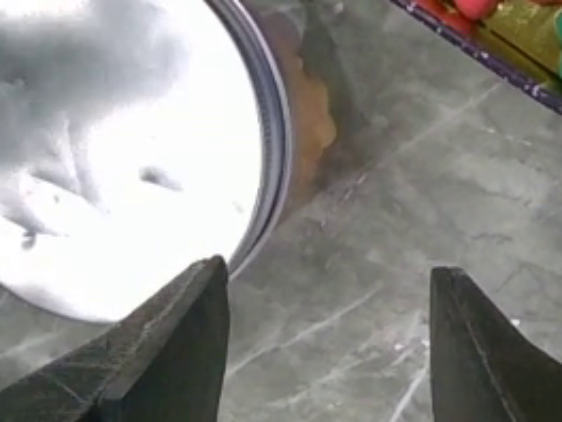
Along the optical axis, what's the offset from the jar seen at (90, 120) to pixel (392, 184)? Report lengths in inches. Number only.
2.1
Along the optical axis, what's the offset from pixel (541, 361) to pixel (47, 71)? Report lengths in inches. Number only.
3.7
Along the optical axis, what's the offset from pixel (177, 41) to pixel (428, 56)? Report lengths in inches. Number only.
2.1
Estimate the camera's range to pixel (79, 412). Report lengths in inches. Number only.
3.5
